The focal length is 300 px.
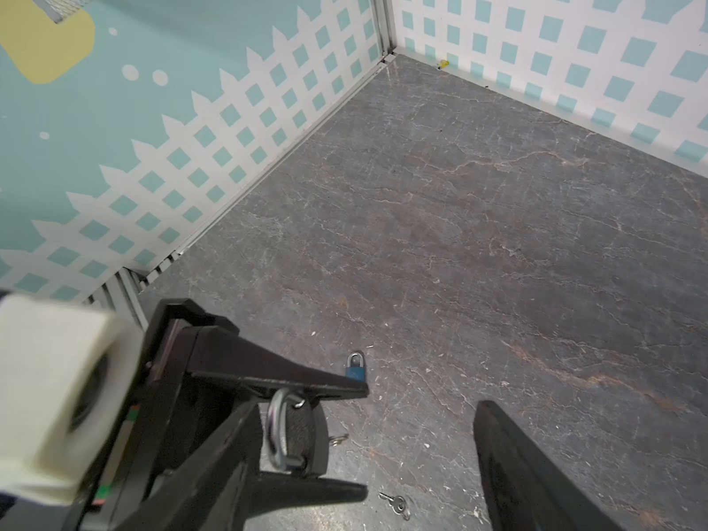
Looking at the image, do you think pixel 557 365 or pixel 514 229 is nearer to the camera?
pixel 557 365

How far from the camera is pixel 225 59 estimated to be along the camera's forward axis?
0.509m

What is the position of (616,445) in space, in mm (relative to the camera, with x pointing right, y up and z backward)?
(269, -172, -297)

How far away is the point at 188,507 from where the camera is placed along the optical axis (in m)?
0.064

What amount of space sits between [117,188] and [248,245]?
232 mm

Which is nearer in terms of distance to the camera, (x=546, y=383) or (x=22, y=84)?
(x=546, y=383)

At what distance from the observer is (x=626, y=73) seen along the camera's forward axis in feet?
1.286

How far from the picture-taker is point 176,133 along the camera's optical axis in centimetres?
52.7

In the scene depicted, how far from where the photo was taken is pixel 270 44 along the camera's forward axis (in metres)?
0.539

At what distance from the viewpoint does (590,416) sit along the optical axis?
31.1cm

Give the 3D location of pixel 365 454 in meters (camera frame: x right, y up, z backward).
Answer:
(0.015, -0.209, -0.359)

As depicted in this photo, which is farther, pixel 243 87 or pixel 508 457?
pixel 243 87

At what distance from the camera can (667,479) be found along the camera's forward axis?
277 millimetres

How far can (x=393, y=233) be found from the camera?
0.465 m

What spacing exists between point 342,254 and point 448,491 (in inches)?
12.33

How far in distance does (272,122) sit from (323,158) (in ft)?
0.501

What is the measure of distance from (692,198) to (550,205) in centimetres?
16.5

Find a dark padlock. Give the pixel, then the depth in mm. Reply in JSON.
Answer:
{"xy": [304, 432], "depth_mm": 132}
